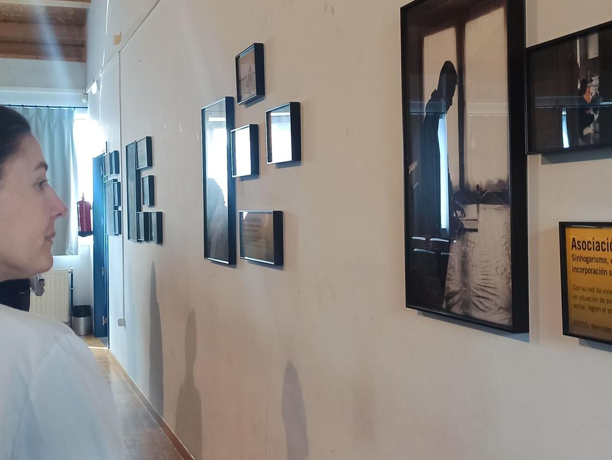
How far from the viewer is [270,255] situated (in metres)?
3.00

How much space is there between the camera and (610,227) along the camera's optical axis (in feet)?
4.23

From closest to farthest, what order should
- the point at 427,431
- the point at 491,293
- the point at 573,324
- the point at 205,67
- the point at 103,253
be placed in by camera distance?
the point at 573,324
the point at 491,293
the point at 427,431
the point at 205,67
the point at 103,253

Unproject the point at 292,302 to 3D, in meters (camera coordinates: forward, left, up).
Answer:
(2.86, 0.04, -0.25)

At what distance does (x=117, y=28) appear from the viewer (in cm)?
690

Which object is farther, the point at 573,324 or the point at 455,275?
the point at 455,275

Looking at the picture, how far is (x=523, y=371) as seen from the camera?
1573mm

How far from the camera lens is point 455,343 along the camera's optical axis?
1.82 meters

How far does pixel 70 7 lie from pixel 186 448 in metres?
5.97

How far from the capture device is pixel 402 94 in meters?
2.00

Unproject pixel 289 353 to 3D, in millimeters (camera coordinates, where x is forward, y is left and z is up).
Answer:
(2899, 55, -429)

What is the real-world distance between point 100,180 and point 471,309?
7.45 metres

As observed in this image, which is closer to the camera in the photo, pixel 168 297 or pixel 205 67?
pixel 205 67

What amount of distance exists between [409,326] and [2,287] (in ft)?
7.36

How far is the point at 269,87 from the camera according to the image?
9.98ft

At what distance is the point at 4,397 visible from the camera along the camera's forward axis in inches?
40.9

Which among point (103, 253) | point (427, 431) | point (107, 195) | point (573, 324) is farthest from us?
point (103, 253)

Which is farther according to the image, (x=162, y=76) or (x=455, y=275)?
(x=162, y=76)

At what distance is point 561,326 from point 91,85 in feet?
27.1

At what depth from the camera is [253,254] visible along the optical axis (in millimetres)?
3206

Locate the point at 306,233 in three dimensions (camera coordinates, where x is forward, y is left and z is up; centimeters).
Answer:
(272, 0, -1)

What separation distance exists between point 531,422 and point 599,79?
26.0 inches

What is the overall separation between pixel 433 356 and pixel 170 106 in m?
3.26
